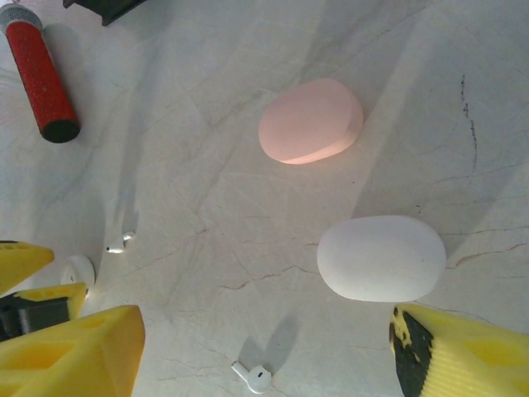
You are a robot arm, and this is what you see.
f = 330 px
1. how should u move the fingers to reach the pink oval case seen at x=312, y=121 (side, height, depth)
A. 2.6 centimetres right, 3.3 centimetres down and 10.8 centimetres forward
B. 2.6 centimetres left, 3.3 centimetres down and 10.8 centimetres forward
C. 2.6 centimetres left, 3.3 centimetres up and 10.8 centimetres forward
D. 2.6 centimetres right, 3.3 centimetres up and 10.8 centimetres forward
D. 2.6 centimetres right, 3.3 centimetres up and 10.8 centimetres forward
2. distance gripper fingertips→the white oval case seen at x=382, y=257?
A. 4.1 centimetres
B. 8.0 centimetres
B. 8.0 centimetres
